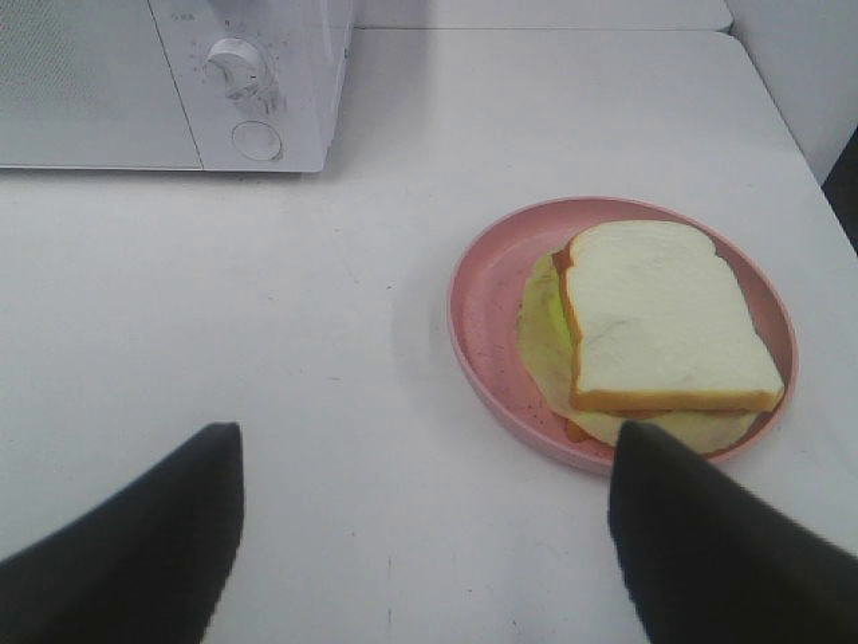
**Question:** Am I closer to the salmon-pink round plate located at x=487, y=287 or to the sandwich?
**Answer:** the sandwich

